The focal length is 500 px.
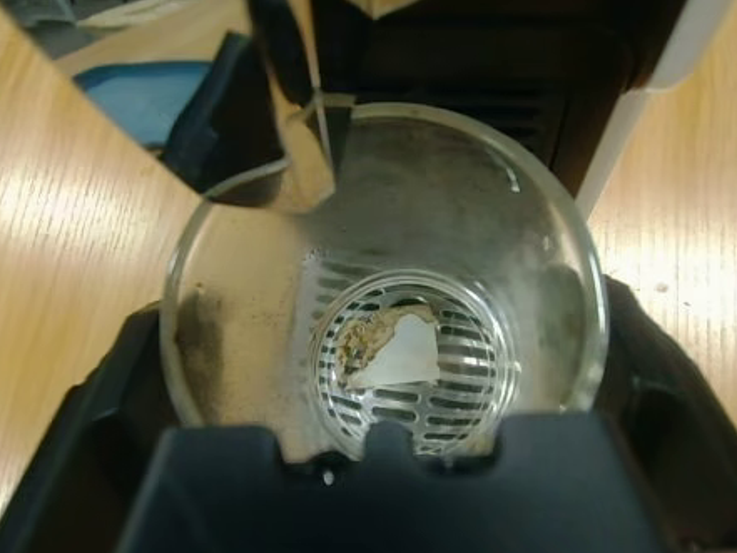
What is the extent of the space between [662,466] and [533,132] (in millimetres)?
61

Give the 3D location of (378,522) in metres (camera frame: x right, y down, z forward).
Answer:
(0.001, 0.024, 0.046)

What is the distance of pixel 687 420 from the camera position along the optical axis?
7.3 cm

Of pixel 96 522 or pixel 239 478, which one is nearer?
pixel 239 478

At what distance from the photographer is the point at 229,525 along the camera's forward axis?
0.05 meters

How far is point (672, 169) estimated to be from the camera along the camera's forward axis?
187 millimetres

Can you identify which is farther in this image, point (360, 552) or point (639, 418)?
point (639, 418)

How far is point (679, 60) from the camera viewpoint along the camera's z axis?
72 mm

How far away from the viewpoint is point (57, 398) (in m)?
0.21

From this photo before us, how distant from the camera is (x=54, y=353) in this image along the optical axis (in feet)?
0.72

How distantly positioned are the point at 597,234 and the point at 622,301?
100mm

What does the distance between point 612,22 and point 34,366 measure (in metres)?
0.24

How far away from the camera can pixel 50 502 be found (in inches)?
2.60

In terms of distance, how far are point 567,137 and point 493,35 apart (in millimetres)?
27

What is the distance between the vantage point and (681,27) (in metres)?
0.07

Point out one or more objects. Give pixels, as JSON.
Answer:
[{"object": "grate", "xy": [396, 363]}, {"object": "glass", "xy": [390, 221]}]

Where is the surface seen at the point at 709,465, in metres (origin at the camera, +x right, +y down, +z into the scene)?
(0.049, 0.027, 0.068)
